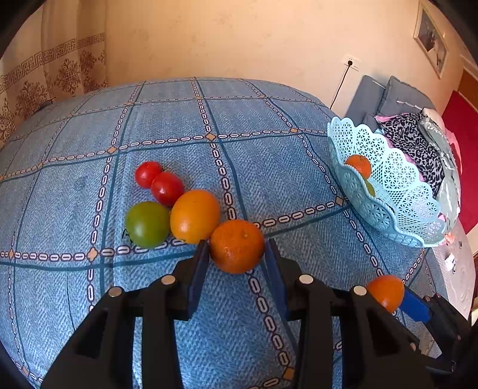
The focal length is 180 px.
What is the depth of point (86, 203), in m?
0.14
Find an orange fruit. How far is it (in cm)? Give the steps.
Pixel: (236, 243)
Opposite edges: (235, 220), (238, 273)
Size in the image = sqrt((238 - 235)**2 + (273 - 220)**2) = 53 px
Real size ~ 3.7 cm
Distance from the camera = focal length * real size / size in the image = 180 * 3.7 / 53 = 12.6 cm
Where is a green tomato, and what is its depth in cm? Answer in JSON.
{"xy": [146, 220], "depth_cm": 11.4}
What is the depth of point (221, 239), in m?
0.12
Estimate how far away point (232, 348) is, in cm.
9.5
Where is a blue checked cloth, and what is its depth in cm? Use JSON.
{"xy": [249, 142], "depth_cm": 22.8}
